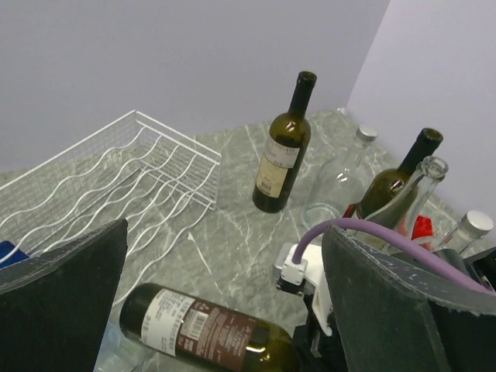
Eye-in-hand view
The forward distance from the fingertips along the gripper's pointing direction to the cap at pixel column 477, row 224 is 5.9 inches.
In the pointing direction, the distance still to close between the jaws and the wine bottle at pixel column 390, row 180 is 9.8 inches.
